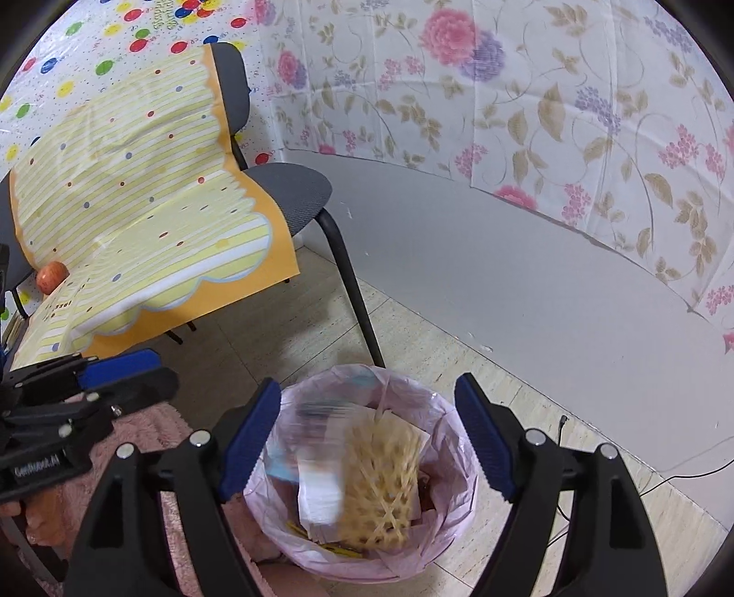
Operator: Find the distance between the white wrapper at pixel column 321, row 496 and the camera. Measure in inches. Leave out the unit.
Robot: 12
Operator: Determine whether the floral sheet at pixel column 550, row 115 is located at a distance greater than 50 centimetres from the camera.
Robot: No.
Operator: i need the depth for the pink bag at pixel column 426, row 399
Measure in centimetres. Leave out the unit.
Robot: 34
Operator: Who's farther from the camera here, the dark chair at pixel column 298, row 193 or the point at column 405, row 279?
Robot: point at column 405, row 279
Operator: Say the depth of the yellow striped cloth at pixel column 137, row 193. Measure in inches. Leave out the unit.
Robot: 16
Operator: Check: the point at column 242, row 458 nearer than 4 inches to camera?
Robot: Yes.
